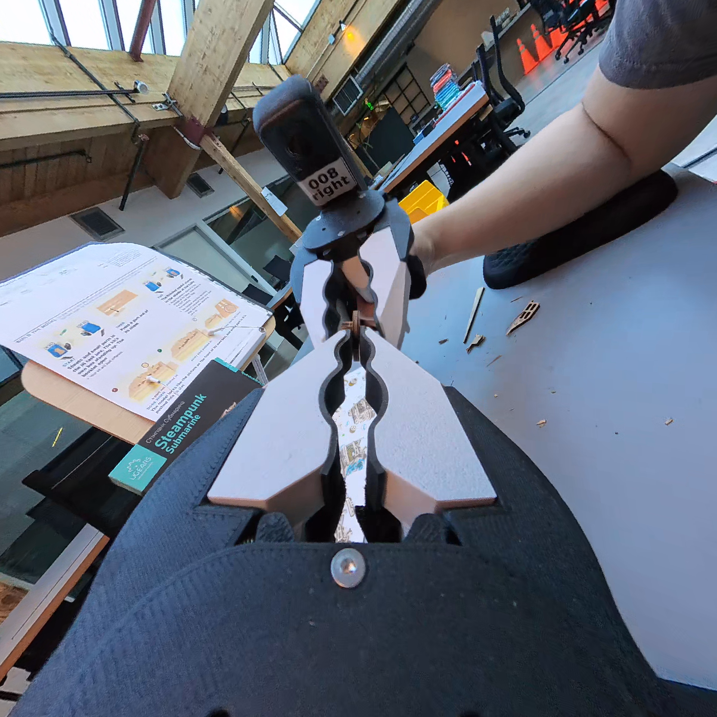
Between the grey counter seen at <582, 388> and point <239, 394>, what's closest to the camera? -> The grey counter seen at <582, 388>.
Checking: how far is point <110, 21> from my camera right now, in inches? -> 137.6 in from the camera.
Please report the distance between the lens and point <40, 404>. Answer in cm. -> It's about 315.7 cm away.
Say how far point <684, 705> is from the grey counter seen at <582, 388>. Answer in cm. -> 16.0 cm or so.
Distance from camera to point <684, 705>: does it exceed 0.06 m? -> yes
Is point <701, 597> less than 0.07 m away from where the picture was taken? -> no
